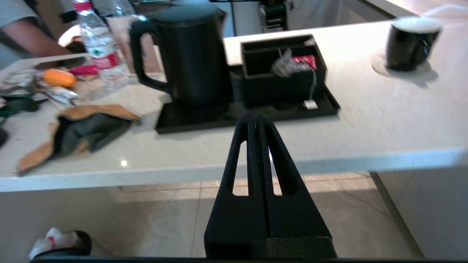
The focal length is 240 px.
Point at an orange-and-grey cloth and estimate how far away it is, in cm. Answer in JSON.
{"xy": [90, 126], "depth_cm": 45.5}
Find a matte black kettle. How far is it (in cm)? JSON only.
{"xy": [185, 26], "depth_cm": 39.1}
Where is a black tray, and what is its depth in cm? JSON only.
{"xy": [176, 121], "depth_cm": 49.1}
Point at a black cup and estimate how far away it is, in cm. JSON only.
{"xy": [415, 30], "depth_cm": 49.5}
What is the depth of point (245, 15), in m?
1.869
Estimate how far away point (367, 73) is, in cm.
55.2
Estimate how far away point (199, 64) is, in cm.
43.8
